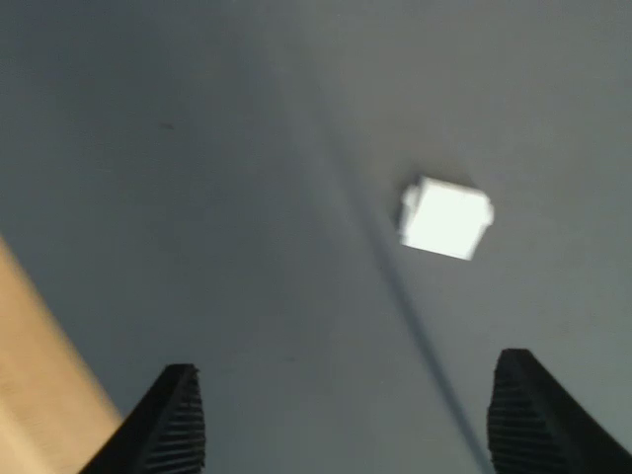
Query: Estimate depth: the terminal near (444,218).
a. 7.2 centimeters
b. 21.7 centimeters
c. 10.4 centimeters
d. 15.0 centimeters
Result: b. 21.7 centimeters
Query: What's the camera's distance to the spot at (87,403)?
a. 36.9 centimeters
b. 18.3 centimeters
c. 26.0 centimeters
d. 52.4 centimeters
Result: c. 26.0 centimeters
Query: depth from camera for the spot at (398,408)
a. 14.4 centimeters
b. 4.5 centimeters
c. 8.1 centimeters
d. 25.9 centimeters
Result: d. 25.9 centimeters
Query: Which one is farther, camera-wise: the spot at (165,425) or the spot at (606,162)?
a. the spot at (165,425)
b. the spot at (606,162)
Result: b. the spot at (606,162)
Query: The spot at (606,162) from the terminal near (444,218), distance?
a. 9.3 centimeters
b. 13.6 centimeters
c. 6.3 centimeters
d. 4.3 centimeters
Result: c. 6.3 centimeters
